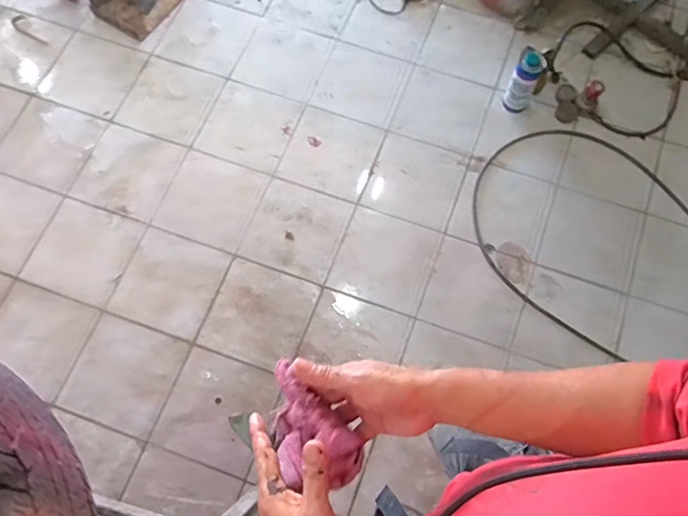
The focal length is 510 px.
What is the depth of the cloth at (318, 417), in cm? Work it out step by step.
Edge pixels: (274, 371), (361, 468)
True size ≈ 13.0 cm
Size in pixels = sqrt((361 - 274)^2 + (468 - 371)^2) = 130 px
Distance = focal length * true size / size in pixels = 510 * 13.0 / 130 = 51.0 cm
